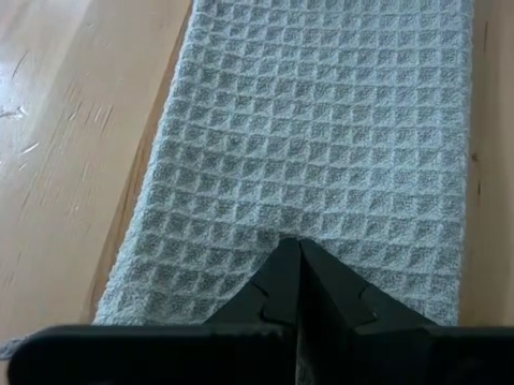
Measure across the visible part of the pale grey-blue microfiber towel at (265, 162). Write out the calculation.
True size ≈ 9.9 cm
Edge pixels: (149, 162), (465, 162)
Apparent size = 465 − 149 = 316 px
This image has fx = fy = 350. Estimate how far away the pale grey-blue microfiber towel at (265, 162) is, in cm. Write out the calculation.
Depth = focal length × true size / apparent size = 350 × 9.9 / 316 = 11.0 cm
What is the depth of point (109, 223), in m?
0.120
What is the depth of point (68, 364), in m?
0.035
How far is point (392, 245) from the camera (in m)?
0.102
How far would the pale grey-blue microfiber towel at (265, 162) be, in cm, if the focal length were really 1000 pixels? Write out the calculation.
Depth = focal length × true size / apparent size = 1000 × 9.9 / 316 = 31.3 cm
